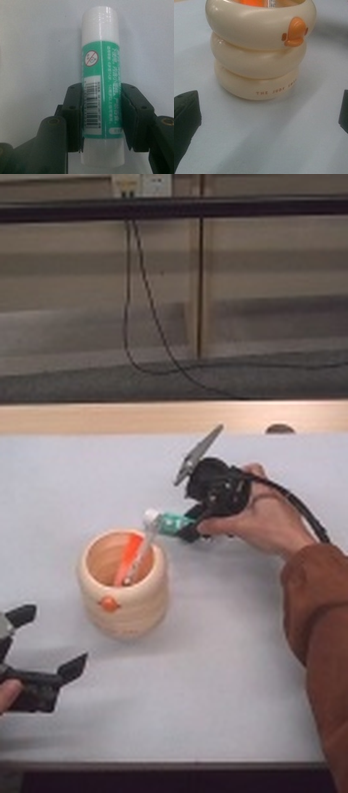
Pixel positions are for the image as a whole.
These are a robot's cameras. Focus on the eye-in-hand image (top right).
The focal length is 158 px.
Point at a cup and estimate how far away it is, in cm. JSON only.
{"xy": [260, 47], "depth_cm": 12.3}
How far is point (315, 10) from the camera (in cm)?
13.2
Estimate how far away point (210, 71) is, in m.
0.211
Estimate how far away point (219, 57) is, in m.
0.151
